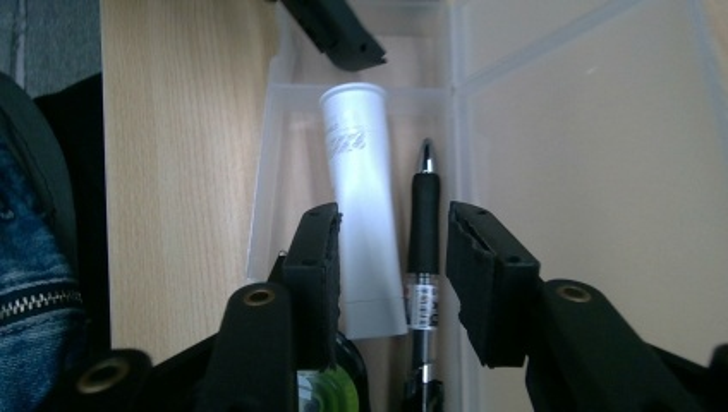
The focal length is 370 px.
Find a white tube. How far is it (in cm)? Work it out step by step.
Pixel: (352, 103)
Opposite edges: (351, 85), (374, 338)
Apparent span = sqrt((374 - 351)**2 + (338 - 85)**2) = 254 px
True span ~ 8.8 cm
Distance = focal length * true span / apparent span = 370 * 8.8 / 254 = 12.8 cm
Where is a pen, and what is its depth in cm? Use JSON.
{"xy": [423, 387], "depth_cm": 12.5}
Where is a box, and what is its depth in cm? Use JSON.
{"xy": [562, 93], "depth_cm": 16.6}
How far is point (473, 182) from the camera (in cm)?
15.5
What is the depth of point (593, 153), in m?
0.158
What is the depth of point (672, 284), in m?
0.144
